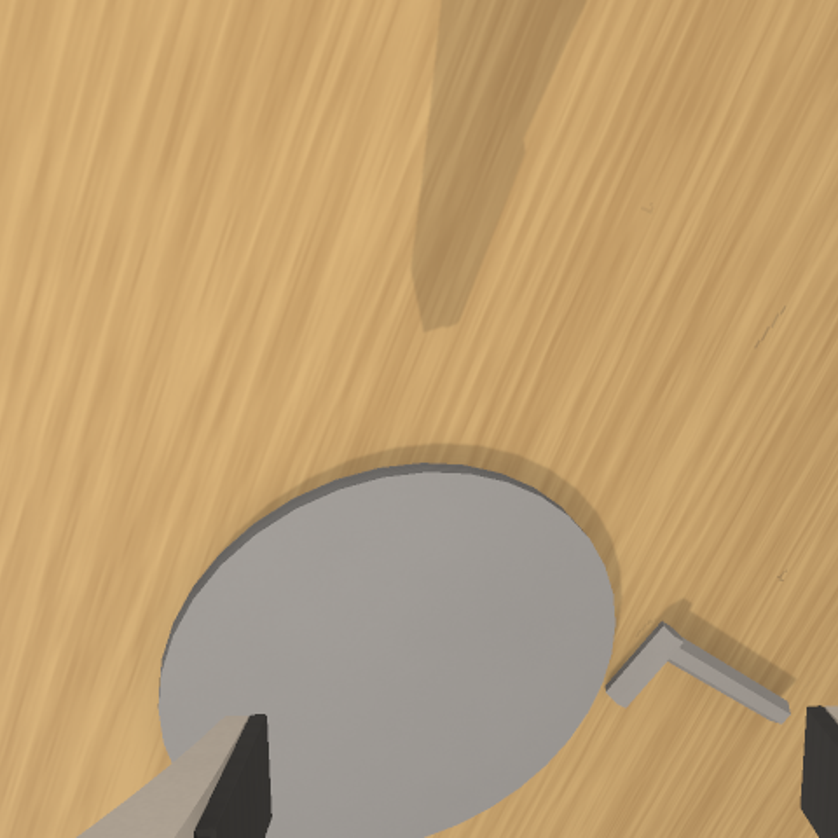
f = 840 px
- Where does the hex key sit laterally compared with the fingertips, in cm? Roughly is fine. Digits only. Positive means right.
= +5
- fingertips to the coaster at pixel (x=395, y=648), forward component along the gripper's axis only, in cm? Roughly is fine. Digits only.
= 6
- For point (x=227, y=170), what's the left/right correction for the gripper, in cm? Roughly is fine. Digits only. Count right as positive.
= -5
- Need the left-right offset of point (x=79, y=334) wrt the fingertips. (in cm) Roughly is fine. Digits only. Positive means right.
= -7
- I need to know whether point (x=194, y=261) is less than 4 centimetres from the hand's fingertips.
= No.
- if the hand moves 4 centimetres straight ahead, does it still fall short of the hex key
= Yes.
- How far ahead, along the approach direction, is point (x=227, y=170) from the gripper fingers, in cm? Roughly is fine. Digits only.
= 3
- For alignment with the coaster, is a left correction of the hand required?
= Yes.
